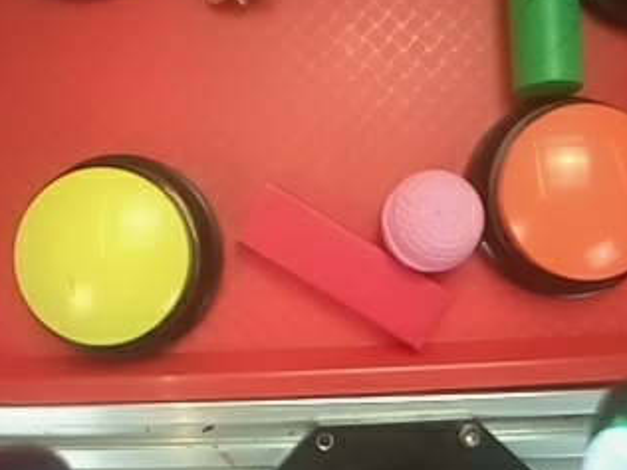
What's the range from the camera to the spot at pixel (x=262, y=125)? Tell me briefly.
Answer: 294 mm or so.
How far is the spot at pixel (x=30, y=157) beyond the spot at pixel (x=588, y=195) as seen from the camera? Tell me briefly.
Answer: About 46 mm.
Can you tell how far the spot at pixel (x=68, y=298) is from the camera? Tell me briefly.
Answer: Roughly 263 mm from the viewpoint.
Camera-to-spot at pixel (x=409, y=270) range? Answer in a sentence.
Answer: It's about 274 mm away.
